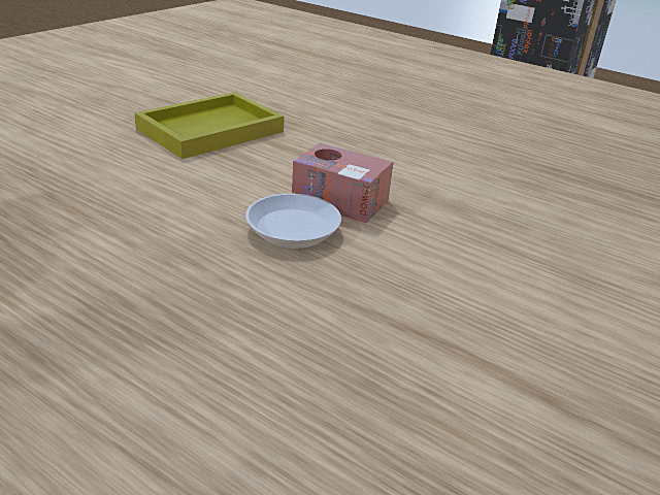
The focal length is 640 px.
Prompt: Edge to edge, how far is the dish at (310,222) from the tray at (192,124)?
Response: 4 inches

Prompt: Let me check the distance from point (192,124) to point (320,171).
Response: 7 inches

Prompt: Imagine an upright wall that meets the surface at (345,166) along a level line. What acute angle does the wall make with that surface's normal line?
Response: 0°

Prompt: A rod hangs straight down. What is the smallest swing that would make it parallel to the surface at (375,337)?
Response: 90°

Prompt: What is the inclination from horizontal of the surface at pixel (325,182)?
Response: 90°

